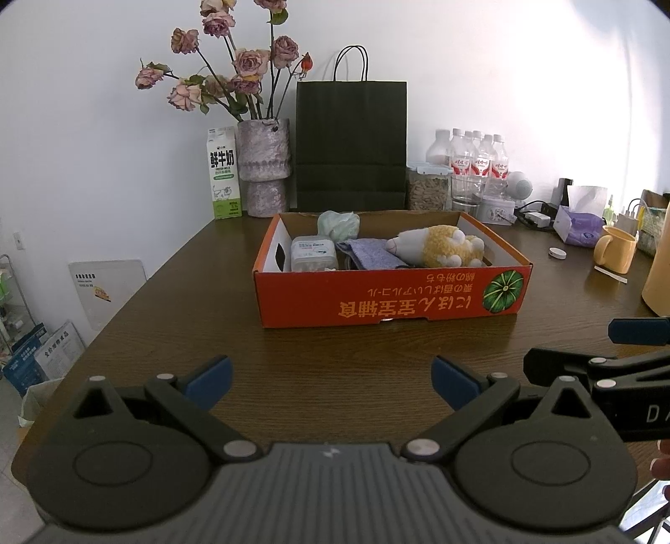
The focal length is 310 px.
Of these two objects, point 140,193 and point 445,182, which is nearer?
point 445,182

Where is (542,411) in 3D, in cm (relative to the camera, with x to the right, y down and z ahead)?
(5.5, 3.5, 6.4)

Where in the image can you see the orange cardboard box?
[390, 299]

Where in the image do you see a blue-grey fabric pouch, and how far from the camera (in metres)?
(371, 253), 0.414 metres

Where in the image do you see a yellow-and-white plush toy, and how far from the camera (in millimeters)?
[440,247], 376 millimeters

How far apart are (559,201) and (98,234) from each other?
1584 millimetres

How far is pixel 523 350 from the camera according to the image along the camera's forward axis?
30.0 centimetres

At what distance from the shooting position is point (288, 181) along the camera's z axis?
2.479ft

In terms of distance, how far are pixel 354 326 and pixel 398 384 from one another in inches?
3.93

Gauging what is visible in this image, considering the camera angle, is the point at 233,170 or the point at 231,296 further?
the point at 233,170

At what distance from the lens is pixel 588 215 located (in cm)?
57.4

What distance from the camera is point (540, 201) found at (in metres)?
0.742

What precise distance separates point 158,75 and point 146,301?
20.32 inches

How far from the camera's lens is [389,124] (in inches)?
24.92

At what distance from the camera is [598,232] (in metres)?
0.564

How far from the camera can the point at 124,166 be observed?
0.785 meters

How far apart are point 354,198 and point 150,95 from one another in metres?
0.684

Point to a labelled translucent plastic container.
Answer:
(314, 253)

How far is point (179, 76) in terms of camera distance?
664 mm

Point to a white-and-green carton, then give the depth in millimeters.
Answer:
(224,174), 714 millimeters

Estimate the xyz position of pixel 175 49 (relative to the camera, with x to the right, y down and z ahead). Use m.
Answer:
(-0.339, -0.499, 0.473)

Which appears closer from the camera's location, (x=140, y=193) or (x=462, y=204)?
(x=462, y=204)
